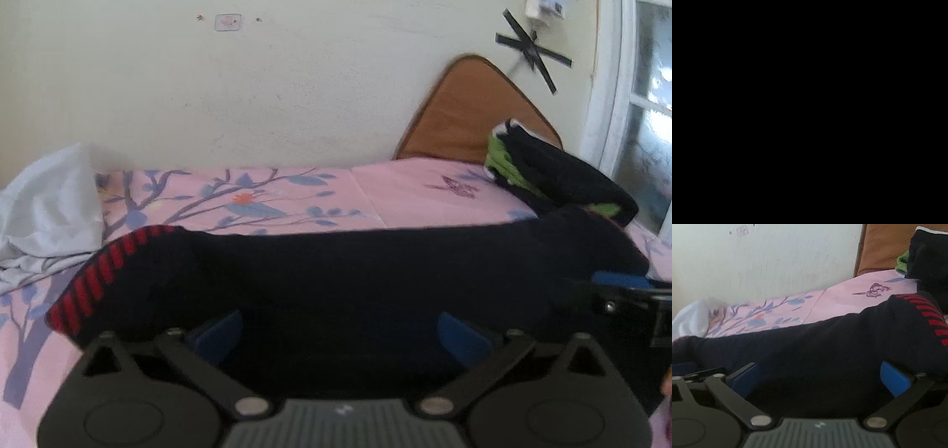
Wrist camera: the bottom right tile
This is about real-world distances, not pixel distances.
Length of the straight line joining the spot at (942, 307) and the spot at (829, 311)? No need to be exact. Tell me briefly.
I get 7 in.

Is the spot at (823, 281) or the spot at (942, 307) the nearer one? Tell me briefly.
Should be the spot at (942, 307).

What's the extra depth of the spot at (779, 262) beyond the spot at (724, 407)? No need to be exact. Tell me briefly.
Just about 15 in.

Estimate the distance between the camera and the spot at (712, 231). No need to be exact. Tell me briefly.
Depth: 17 in.

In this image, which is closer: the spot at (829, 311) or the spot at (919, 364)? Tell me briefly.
That's the spot at (919, 364).

